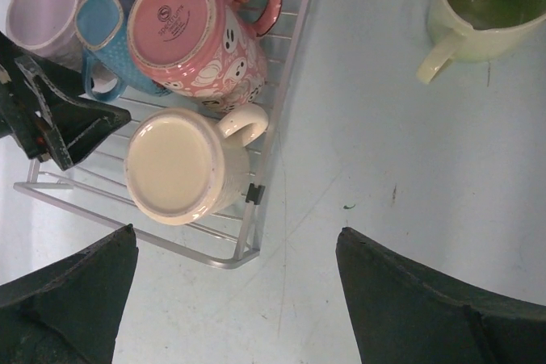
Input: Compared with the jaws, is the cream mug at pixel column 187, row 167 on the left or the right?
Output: My answer: left.
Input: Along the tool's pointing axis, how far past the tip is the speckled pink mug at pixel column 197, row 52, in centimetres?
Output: Something like 15.7 centimetres.
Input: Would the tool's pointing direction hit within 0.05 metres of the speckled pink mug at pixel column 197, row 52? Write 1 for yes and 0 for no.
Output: 1
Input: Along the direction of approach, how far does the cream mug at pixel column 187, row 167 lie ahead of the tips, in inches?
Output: 4.8 inches more.
